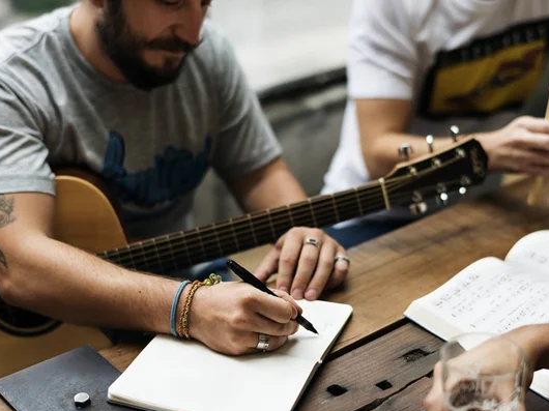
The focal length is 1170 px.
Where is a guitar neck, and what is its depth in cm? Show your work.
Pixel: (247, 231)
Edges: (97, 256), (385, 194)
Apparent size = √((385 - 97)² + (256 - 194)²) = 295 px
Actual size ≈ 40.0 cm
Depth = focal length × actual size / apparent size = 1170 × 40.0 / 295 = 158.6 cm
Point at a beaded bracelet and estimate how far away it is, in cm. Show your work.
Pixel: (189, 303)
Edges: (177, 333), (212, 273)
Apparent size = √((212 - 177)² + (333 - 273)²) = 69 px
Actual size ≈ 8.1 cm
Depth = focal length × actual size / apparent size = 1170 × 8.1 / 69 = 137.3 cm
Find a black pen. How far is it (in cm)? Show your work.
Pixel: (264, 289)
Edges: (227, 261), (318, 333)
Apparent size = √((318 - 227)² + (333 - 261)²) = 116 px
Actual size ≈ 13.7 cm
Depth = focal length × actual size / apparent size = 1170 × 13.7 / 116 = 138.2 cm
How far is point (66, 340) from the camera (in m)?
1.58
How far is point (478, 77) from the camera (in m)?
1.85
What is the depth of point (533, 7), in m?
1.83
